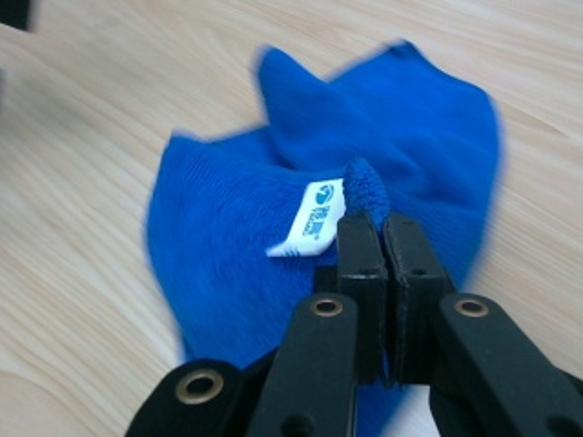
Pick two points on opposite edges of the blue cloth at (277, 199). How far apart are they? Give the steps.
Actual size ≈ 20.7 cm
Opposite edges: (148, 248), (494, 118)
Apparent size = sqrt((494 - 148)^2 + (248 - 118)^2) = 370 px
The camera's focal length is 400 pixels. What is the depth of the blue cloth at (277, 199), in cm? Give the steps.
Distance from the camera = focal length * actual size / apparent size = 400 * 20.7 / 370 = 22.4 cm
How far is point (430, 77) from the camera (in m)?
0.27
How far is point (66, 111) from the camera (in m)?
0.25
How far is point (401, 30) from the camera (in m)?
0.31
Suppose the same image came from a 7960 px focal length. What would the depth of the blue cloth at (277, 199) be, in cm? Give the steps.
Distance from the camera = focal length * actual size / apparent size = 7960 * 20.7 / 370 = 445.3 cm
